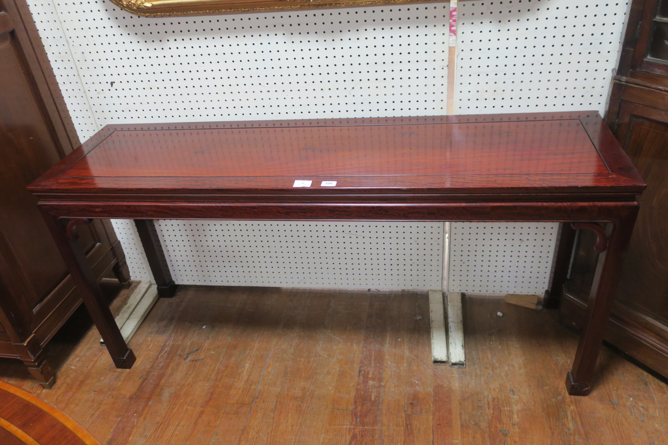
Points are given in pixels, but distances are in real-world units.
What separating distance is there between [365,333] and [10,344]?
1.44 m

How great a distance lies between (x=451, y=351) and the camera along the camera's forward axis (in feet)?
6.72

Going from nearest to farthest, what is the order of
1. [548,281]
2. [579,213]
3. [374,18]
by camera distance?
[579,213] < [374,18] < [548,281]

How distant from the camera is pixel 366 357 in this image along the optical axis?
208cm

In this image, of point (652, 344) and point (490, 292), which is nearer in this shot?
point (652, 344)

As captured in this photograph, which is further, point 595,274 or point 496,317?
point 496,317

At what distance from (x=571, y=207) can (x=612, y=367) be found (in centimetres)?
93

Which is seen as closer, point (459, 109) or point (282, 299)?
point (459, 109)

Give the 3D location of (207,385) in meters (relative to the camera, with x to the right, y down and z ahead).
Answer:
(-0.51, 0.66, 2.02)

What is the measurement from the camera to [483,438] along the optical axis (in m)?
1.73

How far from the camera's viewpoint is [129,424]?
188 centimetres

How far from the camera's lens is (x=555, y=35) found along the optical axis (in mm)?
1679

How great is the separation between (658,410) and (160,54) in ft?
7.39

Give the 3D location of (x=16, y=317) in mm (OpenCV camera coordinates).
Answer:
(-1219, 366, 1912)

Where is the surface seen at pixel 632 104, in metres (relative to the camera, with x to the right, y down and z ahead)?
(0.98, -0.39, 1.63)

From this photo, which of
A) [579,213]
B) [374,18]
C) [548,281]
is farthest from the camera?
[548,281]

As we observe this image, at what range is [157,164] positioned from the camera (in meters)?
1.69

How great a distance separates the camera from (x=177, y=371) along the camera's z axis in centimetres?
209

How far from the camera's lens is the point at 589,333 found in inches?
66.4

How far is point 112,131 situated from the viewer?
2012 mm

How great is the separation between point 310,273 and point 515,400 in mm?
1034

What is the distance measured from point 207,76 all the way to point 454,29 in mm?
942

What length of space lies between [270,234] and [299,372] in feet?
2.07
